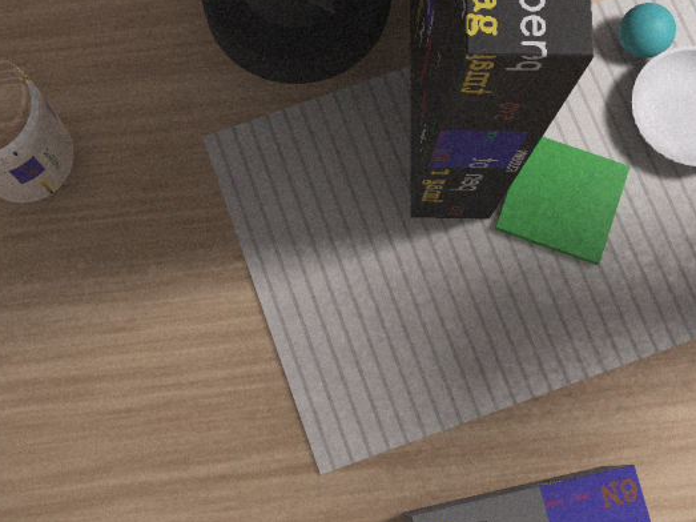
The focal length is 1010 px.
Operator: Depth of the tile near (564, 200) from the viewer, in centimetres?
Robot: 68.8 centimeters.
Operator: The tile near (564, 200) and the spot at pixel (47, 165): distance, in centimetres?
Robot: 34.4 centimeters.
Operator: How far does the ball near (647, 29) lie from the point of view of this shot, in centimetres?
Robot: 68.5 centimeters.
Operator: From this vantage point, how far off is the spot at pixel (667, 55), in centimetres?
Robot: 69.8 centimeters.
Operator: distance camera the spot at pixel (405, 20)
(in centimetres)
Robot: 72.3 centimeters.
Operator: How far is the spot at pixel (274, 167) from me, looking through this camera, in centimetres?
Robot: 69.5 centimeters.
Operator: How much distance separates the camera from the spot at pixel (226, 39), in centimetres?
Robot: 68.2 centimeters.
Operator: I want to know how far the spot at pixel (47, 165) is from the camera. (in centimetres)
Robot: 64.5 centimeters.
